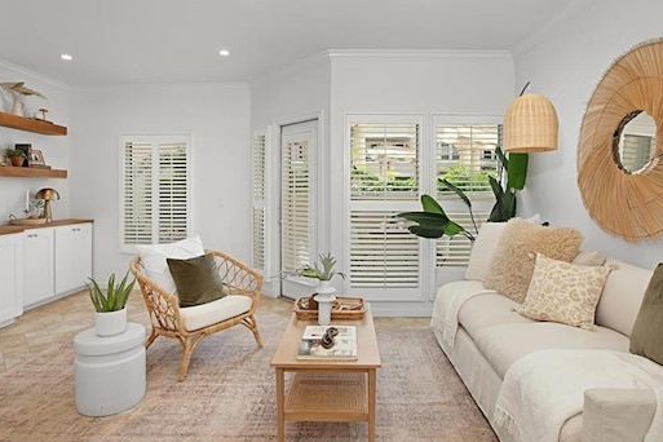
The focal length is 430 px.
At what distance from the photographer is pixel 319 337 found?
98.5 inches

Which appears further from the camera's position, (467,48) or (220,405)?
(467,48)

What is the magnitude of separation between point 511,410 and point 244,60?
4.24 metres

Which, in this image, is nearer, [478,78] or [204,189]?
[478,78]

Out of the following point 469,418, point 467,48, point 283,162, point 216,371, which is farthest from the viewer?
point 283,162

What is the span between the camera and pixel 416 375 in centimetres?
310

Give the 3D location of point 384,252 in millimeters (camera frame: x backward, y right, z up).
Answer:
(-4613, 570, -341)

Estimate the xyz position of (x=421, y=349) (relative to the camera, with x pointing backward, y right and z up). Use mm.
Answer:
(-3616, 760, -1082)

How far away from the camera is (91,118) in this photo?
229 inches

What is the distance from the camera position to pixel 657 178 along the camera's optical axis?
255 centimetres

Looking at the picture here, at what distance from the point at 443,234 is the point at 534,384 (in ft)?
7.88

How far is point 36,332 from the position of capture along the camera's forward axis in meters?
4.04

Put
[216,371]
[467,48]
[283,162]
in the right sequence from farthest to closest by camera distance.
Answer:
1. [283,162]
2. [467,48]
3. [216,371]

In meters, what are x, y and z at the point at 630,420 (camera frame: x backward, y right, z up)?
(-1.45, 1.00, -0.67)

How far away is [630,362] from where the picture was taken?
1.89 m

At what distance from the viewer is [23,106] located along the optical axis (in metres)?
4.97

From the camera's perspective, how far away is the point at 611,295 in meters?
2.50

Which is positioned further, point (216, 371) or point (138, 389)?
point (216, 371)

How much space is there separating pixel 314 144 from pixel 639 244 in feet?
10.3

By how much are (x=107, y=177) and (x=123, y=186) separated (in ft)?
0.90

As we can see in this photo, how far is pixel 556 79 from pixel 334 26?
2.02 meters

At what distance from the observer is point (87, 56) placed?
15.0ft

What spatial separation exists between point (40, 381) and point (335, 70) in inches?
148
